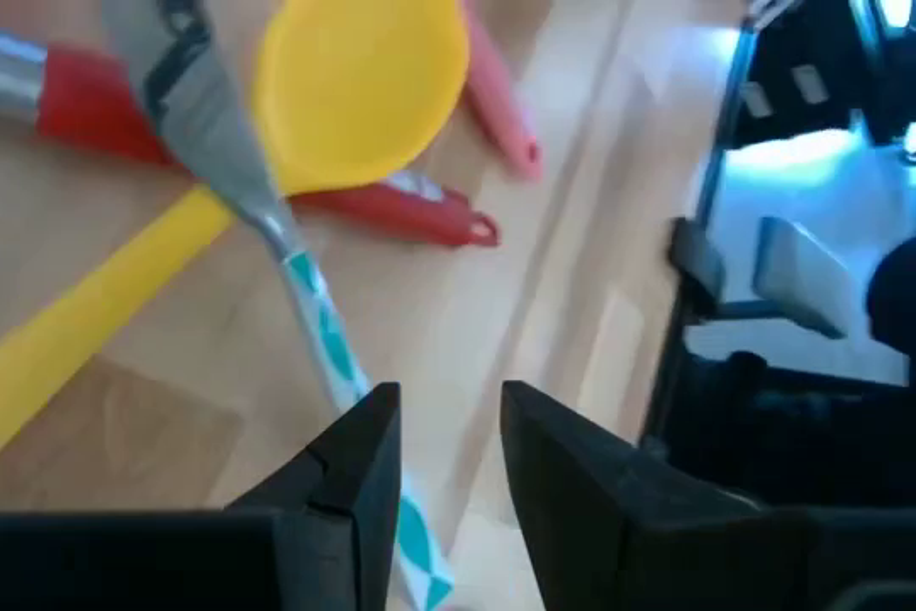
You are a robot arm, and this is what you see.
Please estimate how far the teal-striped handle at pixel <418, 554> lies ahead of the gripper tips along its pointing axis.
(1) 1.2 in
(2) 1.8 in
(1)
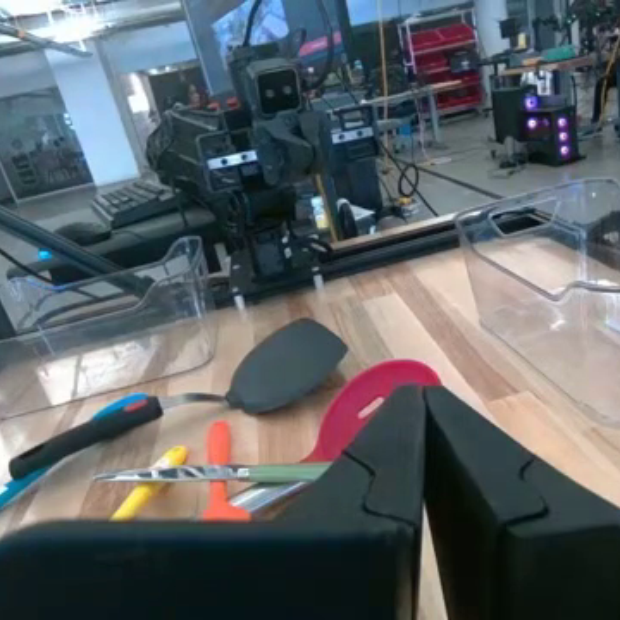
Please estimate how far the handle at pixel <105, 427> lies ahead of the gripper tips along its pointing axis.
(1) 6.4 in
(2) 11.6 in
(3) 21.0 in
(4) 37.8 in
(2)
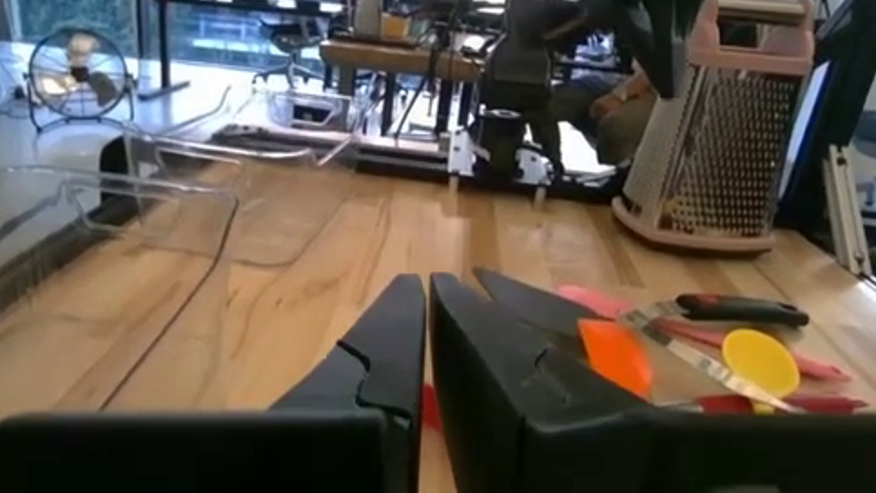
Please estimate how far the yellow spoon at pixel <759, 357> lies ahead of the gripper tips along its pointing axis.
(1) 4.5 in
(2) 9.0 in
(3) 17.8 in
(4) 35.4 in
(2)
